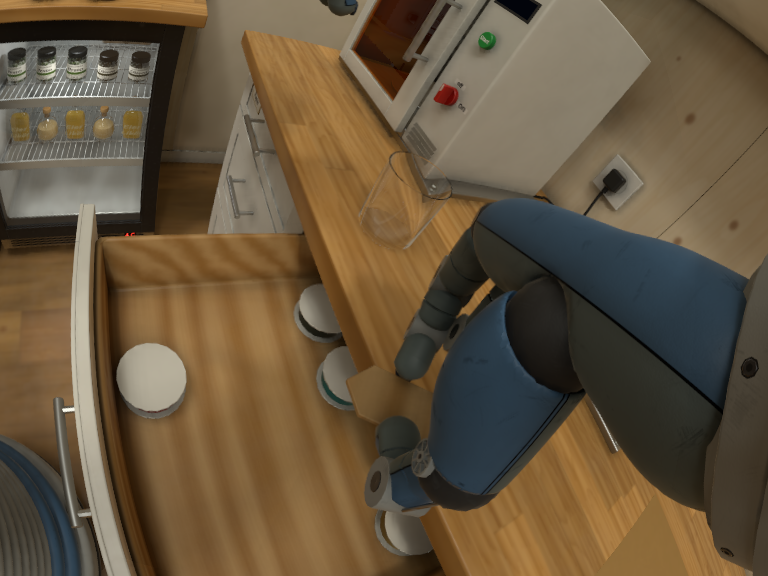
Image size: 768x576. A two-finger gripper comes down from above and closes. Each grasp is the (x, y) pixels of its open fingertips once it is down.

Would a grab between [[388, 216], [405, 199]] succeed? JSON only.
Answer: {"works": true}

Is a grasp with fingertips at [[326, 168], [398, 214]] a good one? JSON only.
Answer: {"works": false, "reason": "finger_hits_object"}

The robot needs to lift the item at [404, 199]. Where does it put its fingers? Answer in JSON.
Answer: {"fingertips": [[367, 181], [436, 227]]}

